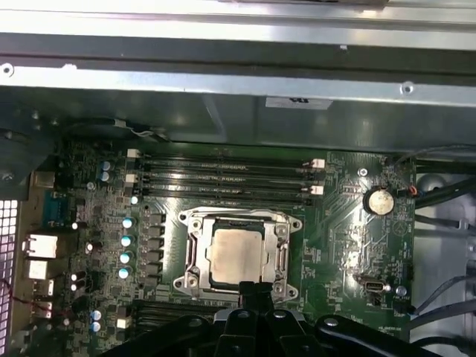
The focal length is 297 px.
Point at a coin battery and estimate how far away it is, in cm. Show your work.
Pixel: (381, 201)
Edges: (362, 200), (394, 200)
Span in pixels = 394 − 362 = 32 px
True span ≈ 2.4 cm
Depth = focal length × true span ÷ span in pixels = 297 × 2.4 ÷ 32 = 22.3 cm
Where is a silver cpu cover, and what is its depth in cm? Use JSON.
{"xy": [194, 248], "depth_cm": 24.1}
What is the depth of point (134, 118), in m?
0.200
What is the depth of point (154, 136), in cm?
24.3
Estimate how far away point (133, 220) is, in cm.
24.8
